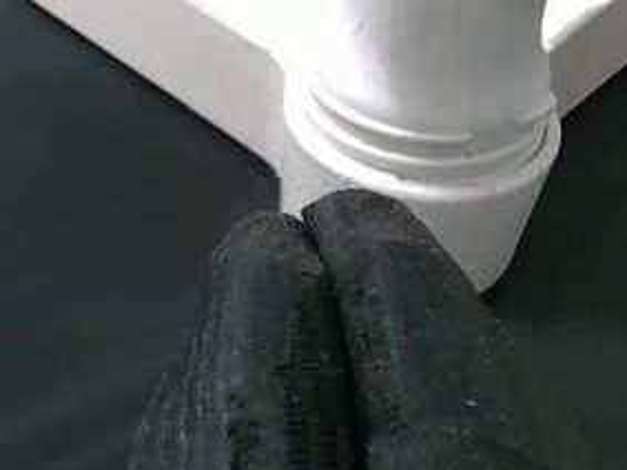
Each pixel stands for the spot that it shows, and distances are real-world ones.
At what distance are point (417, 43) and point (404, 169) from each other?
24 millimetres

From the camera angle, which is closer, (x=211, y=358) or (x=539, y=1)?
(x=211, y=358)

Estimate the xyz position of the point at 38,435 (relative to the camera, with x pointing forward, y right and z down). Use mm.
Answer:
(175, -53, 38)

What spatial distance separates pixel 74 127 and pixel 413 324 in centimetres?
19.0

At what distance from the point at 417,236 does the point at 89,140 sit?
0.560 feet

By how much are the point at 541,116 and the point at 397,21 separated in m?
0.035

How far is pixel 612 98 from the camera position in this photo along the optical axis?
0.266m

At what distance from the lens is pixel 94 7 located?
0.250m

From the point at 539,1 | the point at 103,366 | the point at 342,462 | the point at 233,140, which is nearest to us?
the point at 342,462

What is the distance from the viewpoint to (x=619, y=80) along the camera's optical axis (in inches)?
10.72

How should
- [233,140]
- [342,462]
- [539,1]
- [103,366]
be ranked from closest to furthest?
[342,462] → [539,1] → [103,366] → [233,140]

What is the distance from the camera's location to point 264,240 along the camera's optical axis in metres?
0.082

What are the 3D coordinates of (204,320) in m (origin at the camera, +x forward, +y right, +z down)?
(0.075, -0.009, 0.007)

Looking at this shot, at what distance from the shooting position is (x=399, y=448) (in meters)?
0.063

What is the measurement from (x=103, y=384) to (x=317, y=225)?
10.8 centimetres

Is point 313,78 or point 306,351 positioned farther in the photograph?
point 313,78

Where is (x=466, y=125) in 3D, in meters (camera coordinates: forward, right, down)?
(0.160, 0.027, -0.020)

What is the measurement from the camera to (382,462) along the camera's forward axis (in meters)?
0.063

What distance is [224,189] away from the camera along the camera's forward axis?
22.7 cm

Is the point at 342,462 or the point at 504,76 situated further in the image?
the point at 504,76

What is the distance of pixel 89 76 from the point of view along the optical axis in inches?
10.13

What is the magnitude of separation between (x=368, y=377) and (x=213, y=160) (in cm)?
17.2

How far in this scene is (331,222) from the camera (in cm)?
8.7
